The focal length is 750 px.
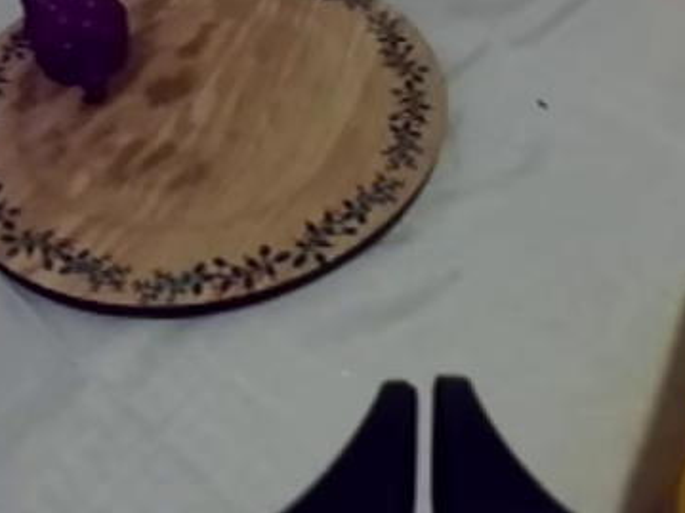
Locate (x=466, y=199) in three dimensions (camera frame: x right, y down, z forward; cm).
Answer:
(6.6, -3.0, 39.1)

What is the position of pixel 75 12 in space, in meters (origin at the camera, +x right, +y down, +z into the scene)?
(-0.162, -0.142, 0.405)

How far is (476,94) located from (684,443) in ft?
0.797

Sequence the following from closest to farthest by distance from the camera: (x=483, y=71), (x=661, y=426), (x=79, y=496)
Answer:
(x=79, y=496)
(x=661, y=426)
(x=483, y=71)

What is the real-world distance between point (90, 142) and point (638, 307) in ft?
1.019

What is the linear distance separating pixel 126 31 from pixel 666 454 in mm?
384

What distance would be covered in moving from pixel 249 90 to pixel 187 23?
0.084 m

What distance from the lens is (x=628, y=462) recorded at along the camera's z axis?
0.996 feet

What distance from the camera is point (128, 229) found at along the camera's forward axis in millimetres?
363

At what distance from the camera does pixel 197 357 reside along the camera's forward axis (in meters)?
0.326

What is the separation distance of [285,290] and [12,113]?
0.209 metres

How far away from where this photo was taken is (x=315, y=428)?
12.16 inches

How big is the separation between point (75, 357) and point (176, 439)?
6.3 cm

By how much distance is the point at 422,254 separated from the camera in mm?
367

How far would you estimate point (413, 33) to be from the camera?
459 millimetres

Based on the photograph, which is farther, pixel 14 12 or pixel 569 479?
pixel 14 12

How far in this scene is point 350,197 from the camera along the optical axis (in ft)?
1.235

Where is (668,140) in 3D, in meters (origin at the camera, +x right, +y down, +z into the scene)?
(0.204, -0.074, 0.432)

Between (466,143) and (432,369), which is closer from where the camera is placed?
(432,369)

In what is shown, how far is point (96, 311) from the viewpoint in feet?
1.104

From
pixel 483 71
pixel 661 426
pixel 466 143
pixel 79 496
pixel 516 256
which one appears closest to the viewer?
pixel 79 496

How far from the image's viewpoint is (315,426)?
12.19 inches

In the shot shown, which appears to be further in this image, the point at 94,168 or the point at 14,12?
the point at 14,12
